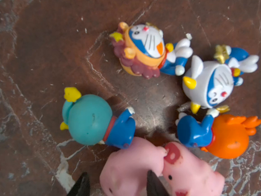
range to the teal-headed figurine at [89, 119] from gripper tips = 45 mm
